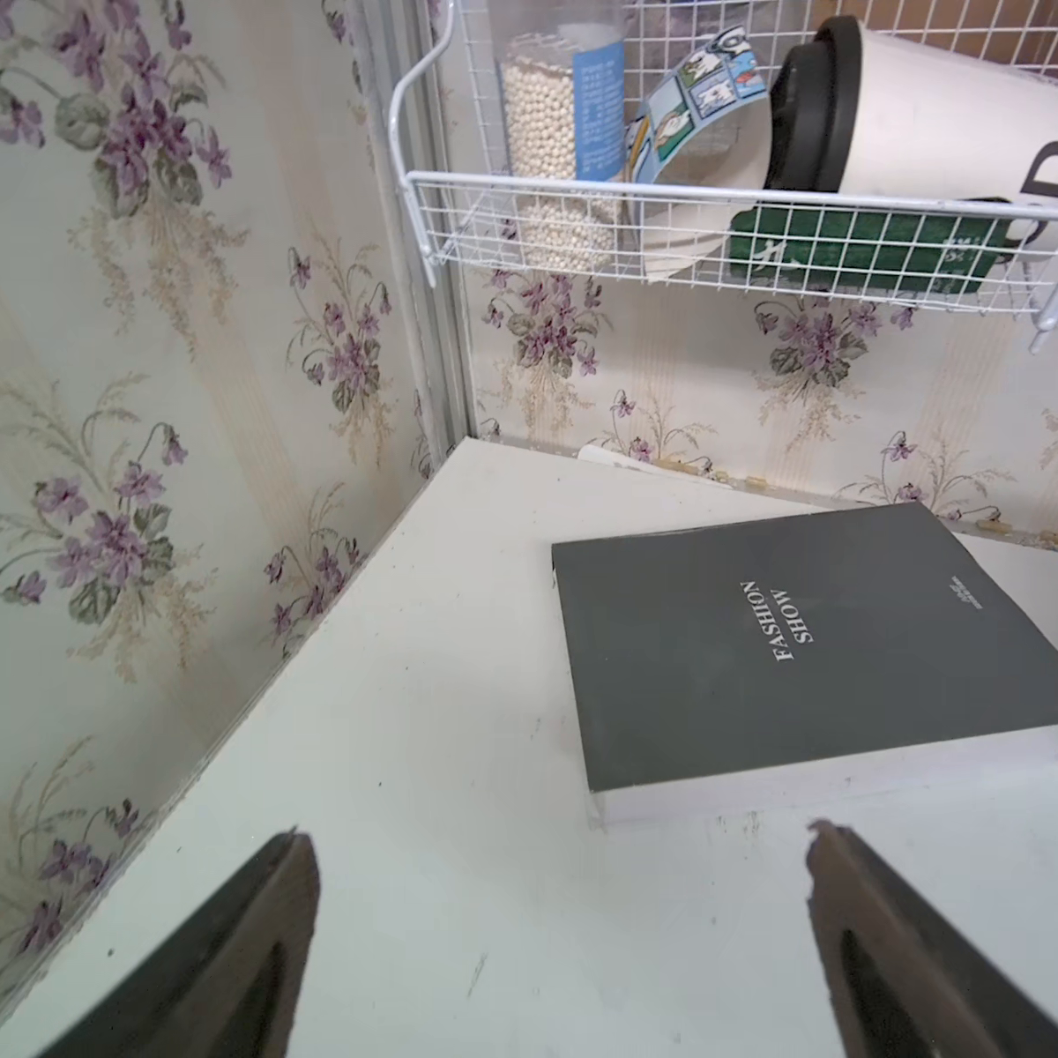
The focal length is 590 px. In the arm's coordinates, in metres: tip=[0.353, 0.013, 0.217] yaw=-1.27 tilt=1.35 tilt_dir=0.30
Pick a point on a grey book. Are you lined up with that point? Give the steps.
Grey book: at (810, 642)
Where the gripper would land, going straight down: below the picture
Gap right in the picture ≈ 0.142 m
Gap up in the picture ≈ 0.181 m
Picture right, in the arm's axes = (cos(yaw), sin(yaw)) = (cos(-1.27), sin(-1.27)) = (0.296, -0.955)
Picture up, in the arm's axes = (-sin(yaw), cos(yaw)) = (0.955, 0.296)
Move = gap right × picture right + gap up × picture up = 0.142 × (0.296, -0.955) + 0.181 × (0.955, 0.296) = (0.215, -0.082) m
New position = tip + move = (0.353, 0.013) + (0.215, -0.082) = (0.568, -0.069) m
Distance to move = √(0.215² + (-0.082)²) = 0.230 m
Lined up (within 0.02 m)? 0.230 ≥ 0.02, so no
